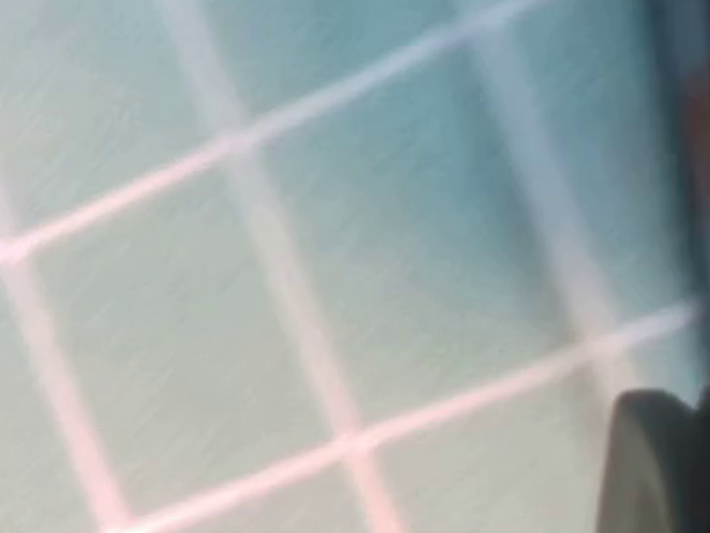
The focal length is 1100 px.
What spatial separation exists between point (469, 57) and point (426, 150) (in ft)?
0.052

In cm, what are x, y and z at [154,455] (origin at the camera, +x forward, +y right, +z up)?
(18.6, -3.4, -3.2)

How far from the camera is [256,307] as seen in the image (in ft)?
0.597

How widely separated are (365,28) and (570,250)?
0.047m

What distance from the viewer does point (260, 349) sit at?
0.598ft

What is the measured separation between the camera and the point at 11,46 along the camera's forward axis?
189mm

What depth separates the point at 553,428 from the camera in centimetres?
17.4

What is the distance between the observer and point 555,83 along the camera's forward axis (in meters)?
0.172

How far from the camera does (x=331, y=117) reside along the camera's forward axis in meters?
0.179

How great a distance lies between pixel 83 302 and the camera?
0.188 metres

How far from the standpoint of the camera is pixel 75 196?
0.615 ft

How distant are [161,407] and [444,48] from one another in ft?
0.247

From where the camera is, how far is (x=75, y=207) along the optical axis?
0.615ft

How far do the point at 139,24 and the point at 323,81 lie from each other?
3.3 cm

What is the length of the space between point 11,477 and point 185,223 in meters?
0.055

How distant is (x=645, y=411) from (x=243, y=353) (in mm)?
85

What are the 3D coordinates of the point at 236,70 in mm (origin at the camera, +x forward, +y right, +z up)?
(182, -20, 32)

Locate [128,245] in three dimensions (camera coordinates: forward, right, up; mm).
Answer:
(186, -38, 4)
